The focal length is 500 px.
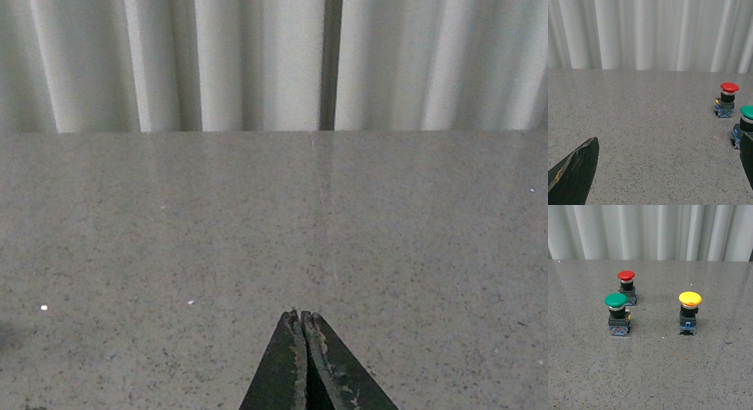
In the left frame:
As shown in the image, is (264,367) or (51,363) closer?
(264,367)

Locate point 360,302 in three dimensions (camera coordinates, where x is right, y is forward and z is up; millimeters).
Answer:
(63, 368, -73)

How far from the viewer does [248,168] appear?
0.563 metres

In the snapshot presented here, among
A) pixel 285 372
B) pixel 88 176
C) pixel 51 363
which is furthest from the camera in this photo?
pixel 88 176

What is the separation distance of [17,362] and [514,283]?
1.205 feet

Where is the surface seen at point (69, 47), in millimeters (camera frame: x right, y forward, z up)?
(-259, 613, 200)

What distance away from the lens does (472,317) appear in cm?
35.7

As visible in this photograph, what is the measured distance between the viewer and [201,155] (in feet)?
1.943

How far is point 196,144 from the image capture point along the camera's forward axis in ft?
2.041

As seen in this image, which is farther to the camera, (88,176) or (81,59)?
(81,59)

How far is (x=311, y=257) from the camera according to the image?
1.367 ft

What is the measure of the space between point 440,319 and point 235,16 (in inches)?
16.99

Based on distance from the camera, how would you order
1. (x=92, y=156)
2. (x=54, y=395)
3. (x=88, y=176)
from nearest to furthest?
1. (x=54, y=395)
2. (x=88, y=176)
3. (x=92, y=156)

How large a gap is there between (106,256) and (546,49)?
1.889ft

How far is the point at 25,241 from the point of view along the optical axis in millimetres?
426

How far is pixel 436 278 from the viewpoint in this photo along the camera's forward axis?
0.396 meters

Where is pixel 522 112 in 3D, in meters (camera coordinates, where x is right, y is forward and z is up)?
(0.329, 0.677, 0.124)

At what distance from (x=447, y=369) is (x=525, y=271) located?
0.140m

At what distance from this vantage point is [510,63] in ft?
2.167

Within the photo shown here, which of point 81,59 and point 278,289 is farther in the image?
point 81,59

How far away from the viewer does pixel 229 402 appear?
0.288m

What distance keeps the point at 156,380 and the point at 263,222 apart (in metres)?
0.198

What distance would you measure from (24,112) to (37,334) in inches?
18.07
